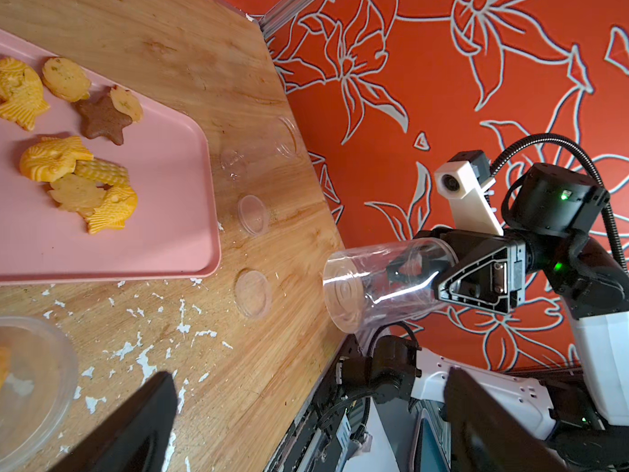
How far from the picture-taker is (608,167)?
1.980 ft

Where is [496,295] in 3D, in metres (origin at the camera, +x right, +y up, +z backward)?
(0.177, -0.053, -0.305)

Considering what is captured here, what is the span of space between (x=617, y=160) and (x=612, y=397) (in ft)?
1.435

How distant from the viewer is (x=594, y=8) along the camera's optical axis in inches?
21.49

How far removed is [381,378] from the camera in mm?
533

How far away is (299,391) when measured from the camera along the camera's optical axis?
0.492 meters

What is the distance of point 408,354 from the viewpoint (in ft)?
1.781

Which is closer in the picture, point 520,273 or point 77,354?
point 77,354

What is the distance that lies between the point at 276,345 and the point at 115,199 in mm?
295

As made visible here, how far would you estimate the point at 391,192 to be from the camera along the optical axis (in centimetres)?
79.5

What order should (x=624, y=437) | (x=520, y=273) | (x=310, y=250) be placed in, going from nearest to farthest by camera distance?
(x=520, y=273)
(x=624, y=437)
(x=310, y=250)

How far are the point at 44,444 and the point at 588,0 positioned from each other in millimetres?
954

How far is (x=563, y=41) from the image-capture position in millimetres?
576

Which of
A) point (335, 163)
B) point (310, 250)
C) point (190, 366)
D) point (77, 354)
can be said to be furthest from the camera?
point (335, 163)

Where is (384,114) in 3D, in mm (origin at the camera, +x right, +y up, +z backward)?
(175, 287, -750)

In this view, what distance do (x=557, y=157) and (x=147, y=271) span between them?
2.519 feet

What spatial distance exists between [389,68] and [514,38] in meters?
0.253

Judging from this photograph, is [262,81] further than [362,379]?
Yes

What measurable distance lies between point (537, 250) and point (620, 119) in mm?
459

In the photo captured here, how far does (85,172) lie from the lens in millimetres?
284

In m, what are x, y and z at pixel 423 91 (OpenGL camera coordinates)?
(0.255, 0.319, -0.700)

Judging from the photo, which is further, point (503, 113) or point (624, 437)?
point (503, 113)

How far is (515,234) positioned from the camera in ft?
1.101
